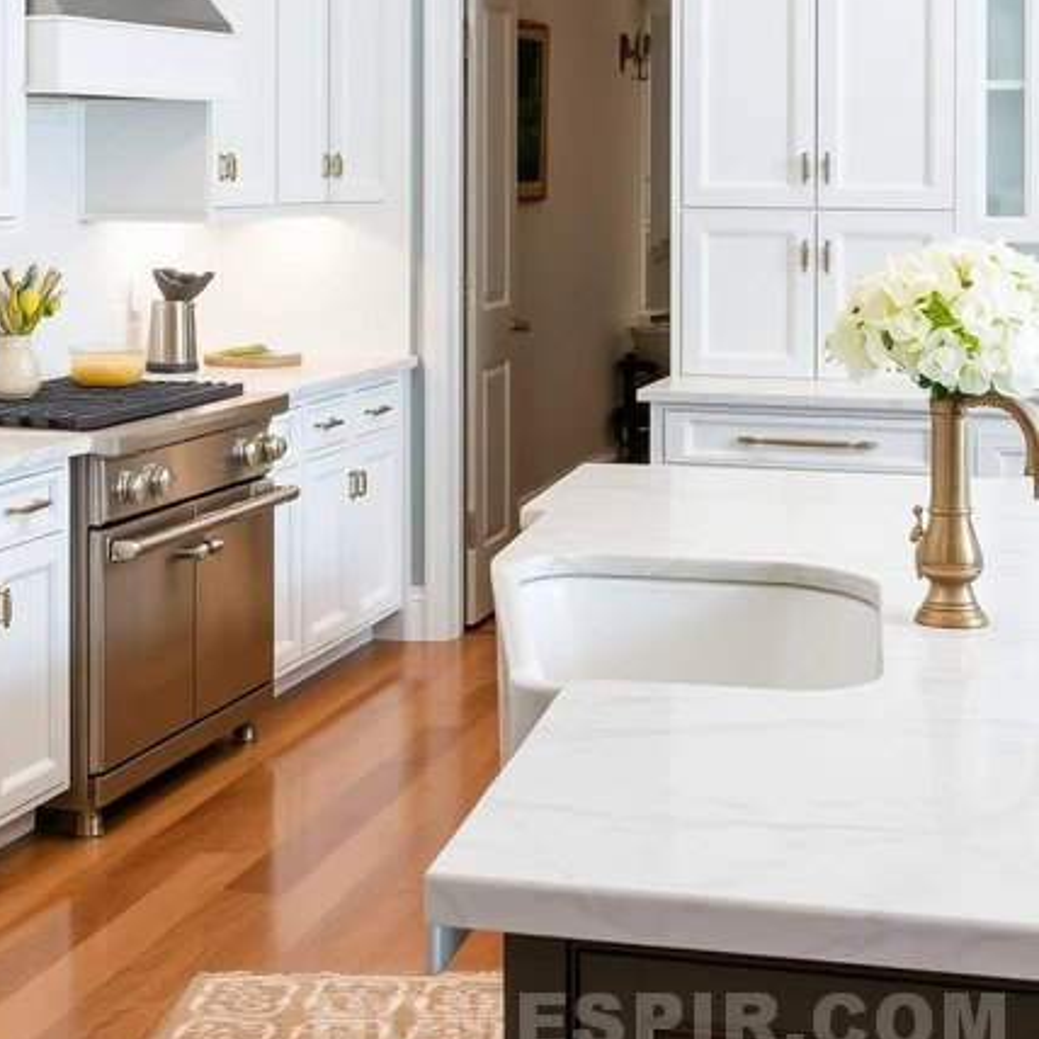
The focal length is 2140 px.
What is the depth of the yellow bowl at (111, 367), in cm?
535.9
